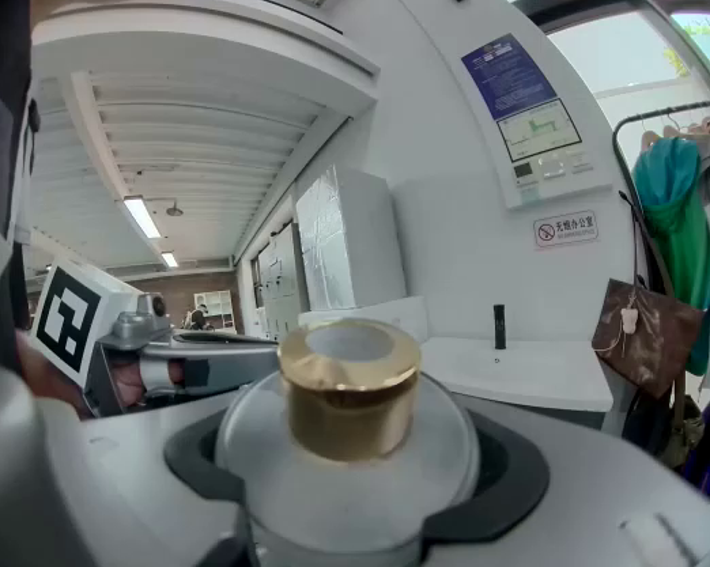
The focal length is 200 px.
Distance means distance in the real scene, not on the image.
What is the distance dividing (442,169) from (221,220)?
331.2 cm

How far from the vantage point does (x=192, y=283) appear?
382.6 cm

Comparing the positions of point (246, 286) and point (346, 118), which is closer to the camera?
point (346, 118)

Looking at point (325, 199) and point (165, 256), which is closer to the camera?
point (325, 199)

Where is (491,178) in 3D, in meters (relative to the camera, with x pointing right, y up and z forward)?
(0.576, 0.448, 0.732)

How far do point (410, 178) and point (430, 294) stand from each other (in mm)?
629

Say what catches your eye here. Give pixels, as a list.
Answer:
- bottle (346, 412)

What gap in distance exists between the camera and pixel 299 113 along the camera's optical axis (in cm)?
139.3

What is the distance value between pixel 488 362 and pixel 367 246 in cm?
66.6

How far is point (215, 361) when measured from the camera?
11.8cm

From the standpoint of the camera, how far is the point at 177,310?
3579mm

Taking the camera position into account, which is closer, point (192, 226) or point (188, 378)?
point (188, 378)

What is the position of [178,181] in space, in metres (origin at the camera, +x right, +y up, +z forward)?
(-1.921, 1.150, 1.719)

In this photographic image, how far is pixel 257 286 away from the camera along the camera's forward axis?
362.2 cm

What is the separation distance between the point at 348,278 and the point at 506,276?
653 mm

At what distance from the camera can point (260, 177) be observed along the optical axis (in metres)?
2.142

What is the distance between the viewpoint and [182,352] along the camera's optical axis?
0.108 metres

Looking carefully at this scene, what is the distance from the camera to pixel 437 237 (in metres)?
0.960
